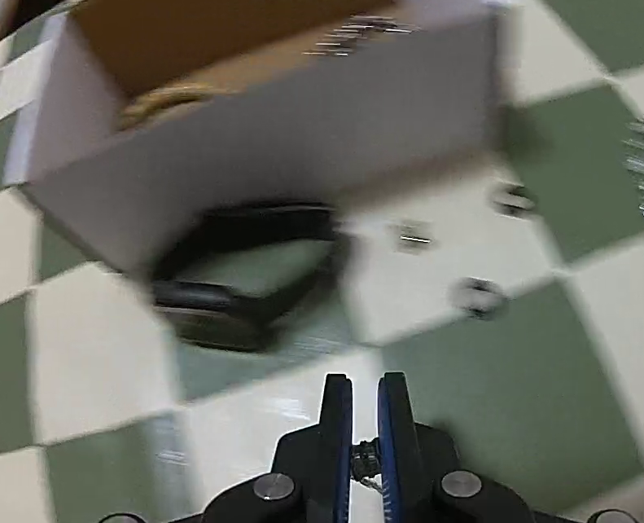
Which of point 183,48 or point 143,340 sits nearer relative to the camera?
point 143,340

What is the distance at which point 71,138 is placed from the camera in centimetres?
19.5

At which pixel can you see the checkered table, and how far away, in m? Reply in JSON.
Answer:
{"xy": [641, 436], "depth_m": 0.135}

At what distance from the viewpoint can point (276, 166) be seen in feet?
0.584

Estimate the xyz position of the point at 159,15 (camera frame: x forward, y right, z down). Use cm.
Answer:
(22.6, -8.5, -12.5)

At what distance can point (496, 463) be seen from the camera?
145 millimetres

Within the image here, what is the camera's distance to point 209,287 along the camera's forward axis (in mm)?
163

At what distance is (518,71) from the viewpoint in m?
0.213

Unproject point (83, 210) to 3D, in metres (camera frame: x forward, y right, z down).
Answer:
(0.170, -0.089, -0.018)

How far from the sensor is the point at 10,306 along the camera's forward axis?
22.1 centimetres

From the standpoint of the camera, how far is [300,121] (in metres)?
0.161

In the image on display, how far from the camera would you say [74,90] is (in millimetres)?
206

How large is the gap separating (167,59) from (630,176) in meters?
0.237

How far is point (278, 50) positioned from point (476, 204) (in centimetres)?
14.1

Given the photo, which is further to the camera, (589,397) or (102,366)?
(102,366)

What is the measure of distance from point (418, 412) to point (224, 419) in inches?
2.71

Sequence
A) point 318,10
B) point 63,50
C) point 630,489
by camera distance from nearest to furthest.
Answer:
point 630,489, point 63,50, point 318,10

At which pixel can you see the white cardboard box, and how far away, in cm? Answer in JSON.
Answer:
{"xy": [274, 142], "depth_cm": 16.7}

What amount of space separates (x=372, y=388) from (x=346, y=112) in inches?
3.69
